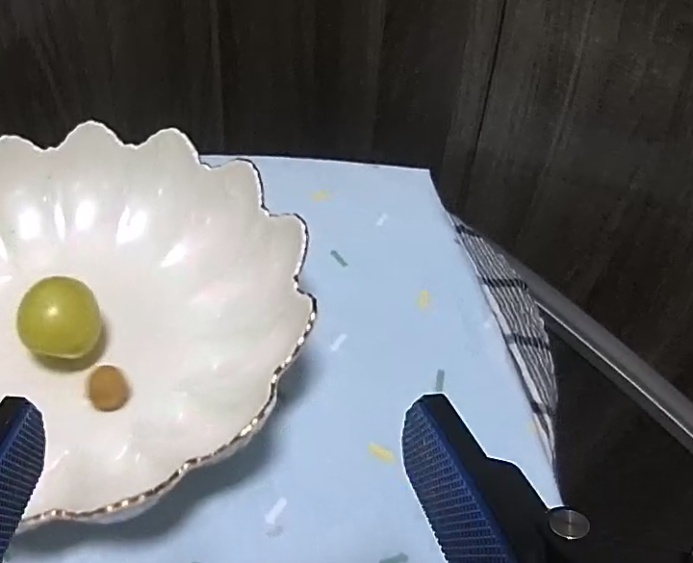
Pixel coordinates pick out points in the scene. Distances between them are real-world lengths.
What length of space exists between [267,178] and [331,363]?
179mm

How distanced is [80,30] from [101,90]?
0.266 ft

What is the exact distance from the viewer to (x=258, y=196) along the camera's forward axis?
13.52 inches

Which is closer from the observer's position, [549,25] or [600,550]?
[600,550]

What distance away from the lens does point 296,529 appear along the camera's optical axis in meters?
0.268

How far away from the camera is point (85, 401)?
0.968ft

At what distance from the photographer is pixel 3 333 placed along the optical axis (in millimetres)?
318

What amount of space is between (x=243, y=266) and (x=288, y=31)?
33.4 centimetres

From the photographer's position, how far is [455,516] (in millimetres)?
96

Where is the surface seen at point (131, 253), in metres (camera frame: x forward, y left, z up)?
(0.371, 0.140, 0.018)

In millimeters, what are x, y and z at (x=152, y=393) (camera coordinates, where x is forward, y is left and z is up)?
(307, 103, -62)

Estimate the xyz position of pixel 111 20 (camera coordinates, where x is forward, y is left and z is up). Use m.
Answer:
(0.559, 0.245, 0.283)

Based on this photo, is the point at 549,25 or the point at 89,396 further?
the point at 549,25

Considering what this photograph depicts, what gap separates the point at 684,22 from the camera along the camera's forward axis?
0.938 ft

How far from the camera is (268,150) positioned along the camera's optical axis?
27.65 inches

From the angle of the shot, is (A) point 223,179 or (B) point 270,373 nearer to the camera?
(B) point 270,373

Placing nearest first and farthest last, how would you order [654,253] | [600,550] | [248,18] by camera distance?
[600,550], [654,253], [248,18]

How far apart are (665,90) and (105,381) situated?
37.0 centimetres

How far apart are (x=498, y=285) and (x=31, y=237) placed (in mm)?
319

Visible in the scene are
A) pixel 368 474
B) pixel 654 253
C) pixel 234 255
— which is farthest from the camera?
pixel 654 253

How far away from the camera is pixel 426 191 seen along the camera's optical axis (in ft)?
1.483

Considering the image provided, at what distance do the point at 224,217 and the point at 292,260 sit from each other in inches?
2.70

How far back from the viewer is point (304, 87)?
23.37 inches
